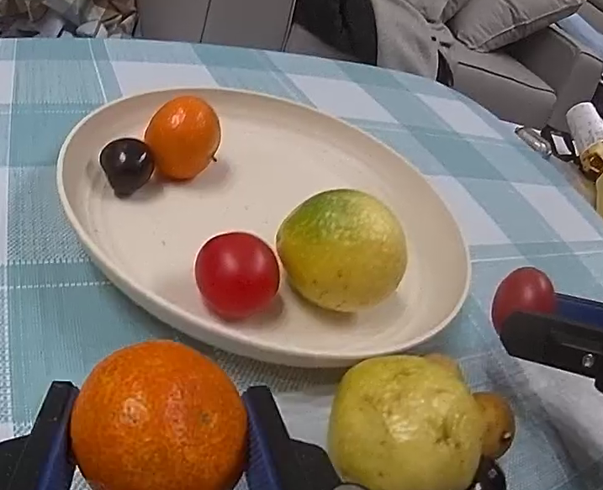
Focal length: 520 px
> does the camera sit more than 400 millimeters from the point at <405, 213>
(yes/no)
No.
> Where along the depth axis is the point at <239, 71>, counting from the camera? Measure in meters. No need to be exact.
0.41 meters.
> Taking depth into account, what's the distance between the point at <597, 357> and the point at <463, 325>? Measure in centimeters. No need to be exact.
9 centimeters.
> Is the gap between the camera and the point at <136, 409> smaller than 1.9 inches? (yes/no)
No.
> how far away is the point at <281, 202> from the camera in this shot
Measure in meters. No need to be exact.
0.27 meters.
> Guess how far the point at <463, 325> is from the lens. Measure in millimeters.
249 millimeters.
